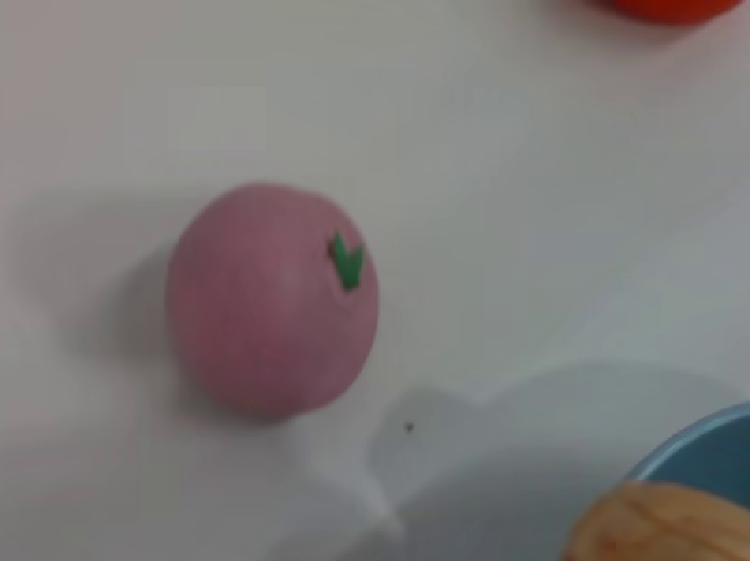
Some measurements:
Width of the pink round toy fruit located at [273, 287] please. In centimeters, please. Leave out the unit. 6
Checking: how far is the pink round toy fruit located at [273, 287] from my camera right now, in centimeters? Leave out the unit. 21
